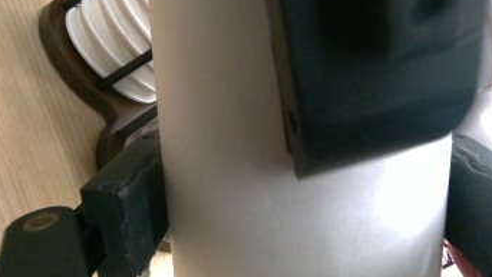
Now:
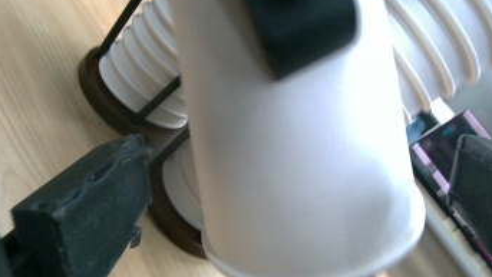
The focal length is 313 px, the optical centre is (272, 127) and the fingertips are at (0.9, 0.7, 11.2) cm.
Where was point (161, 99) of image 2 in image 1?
[134, 68]
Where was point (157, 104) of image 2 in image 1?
[128, 72]
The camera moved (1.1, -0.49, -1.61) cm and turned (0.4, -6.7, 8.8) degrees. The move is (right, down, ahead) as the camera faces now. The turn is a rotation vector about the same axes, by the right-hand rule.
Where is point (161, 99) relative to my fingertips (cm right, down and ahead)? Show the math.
In image 1: (134, 68)
Lens distortion: small
With the camera's turn undone = (134, 68) rotated by (-0.4, 6.7, -8.8) degrees = (169, 91)
Shift in x = 169 - 161 = 8 px, too small to triangulate
Depth by eye ~ 22.7 cm
Right of the camera = (x - centre x) * depth / focal length = (161 - 272) * 22.7 / 313 = -8.1 cm
Down from the camera = (y - centre y) * depth / focal length = (99 - 127) * 22.7 / 313 = -2.0 cm
Offset = (right, down, depth) - fingertips = (-8.1, -2.0, 22.7) - (0.9, 0.7, 11.2) = (-9.0, -2.7, 11.5) cm
Is that point where the fingertips would close? no
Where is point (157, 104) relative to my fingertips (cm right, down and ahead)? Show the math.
In image 1: (128, 72)
Lens distortion: small
With the camera's turn undone = (128, 72) rotated by (-0.4, 6.7, -8.8) degrees = (164, 96)
Shift in y = 96 - 104 = -8 px, too small to triangulate
Depth by eye ~ 22.9 cm
Right of the camera = (x - centre x) * depth / focal length = (157 - 272) * 22.9 / 313 = -8.4 cm
Down from the camera = (y - centre y) * depth / focal length = (104 - 127) * 22.9 / 313 = -1.7 cm
Offset = (right, down, depth) - fingertips = (-8.4, -1.7, 22.9) - (0.9, 0.7, 11.2) = (-9.3, -2.4, 11.7) cm
Is that point where the fingertips would close? no
